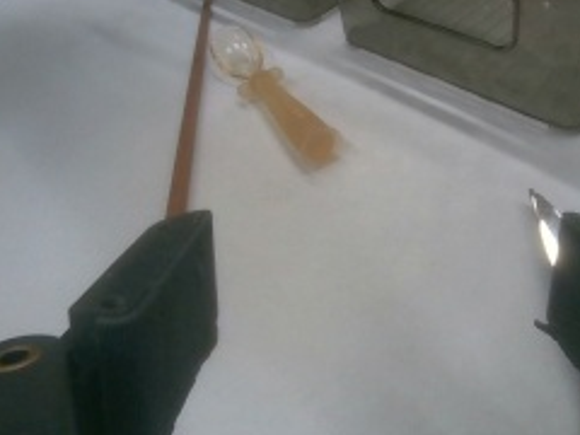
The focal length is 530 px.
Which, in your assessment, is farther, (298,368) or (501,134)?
(501,134)

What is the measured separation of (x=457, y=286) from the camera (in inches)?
7.23

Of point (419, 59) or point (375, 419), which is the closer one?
point (375, 419)

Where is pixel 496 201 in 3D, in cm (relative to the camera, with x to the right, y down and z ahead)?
(8.3, -0.6, 20.4)

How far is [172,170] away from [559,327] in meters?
0.207

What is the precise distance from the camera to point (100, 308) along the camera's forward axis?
2.71 inches

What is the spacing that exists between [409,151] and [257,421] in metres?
0.132

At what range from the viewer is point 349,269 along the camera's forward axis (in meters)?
0.200

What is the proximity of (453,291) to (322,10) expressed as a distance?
0.217m

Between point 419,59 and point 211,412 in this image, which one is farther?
point 419,59

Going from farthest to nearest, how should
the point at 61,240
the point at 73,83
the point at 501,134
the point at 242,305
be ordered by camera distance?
the point at 73,83
the point at 61,240
the point at 501,134
the point at 242,305

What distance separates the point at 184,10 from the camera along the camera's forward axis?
382 millimetres

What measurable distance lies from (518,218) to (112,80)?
25.9 cm

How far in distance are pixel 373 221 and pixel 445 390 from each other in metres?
0.075

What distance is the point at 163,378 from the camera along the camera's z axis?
0.243 feet

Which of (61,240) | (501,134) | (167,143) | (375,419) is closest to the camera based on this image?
(375,419)

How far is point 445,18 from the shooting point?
0.231 meters

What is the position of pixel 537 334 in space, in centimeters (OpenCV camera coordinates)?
(8.0, 3.8, 16.4)

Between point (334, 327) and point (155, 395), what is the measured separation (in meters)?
0.120

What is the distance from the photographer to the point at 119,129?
0.300 metres

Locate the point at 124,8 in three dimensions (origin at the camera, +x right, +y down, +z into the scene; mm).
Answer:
(-125, -160, 409)

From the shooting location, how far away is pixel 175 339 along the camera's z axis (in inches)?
3.07

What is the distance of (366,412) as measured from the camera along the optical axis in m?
0.163
